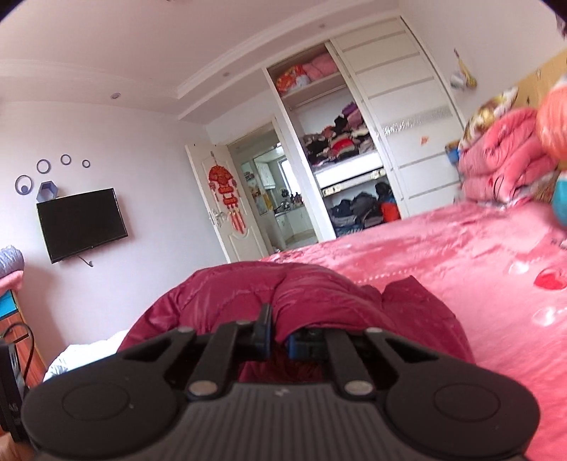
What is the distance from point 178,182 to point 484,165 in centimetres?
240.9

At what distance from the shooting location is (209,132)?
9.977ft

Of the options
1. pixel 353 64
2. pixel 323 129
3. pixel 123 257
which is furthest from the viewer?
pixel 323 129

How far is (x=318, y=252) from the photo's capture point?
134.4 centimetres

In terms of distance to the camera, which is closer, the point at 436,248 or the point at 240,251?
the point at 436,248

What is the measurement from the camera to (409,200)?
2148 mm

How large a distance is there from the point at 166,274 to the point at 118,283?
0.458 meters

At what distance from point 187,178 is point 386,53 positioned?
2.298 m

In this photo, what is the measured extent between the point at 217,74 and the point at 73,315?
240.7 centimetres

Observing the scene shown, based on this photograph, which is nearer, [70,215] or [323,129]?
[70,215]

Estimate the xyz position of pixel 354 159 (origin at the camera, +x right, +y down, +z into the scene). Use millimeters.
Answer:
(662, -824, 2299)

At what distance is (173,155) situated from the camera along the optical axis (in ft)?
7.805

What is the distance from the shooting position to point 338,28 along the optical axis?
6.029ft

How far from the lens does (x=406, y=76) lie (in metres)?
1.826

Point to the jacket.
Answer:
(284, 294)

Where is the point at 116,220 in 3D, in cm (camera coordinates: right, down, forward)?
(-119.2, -20.7, 162.8)

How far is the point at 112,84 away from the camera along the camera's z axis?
1568 millimetres

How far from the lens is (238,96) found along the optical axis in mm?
2606
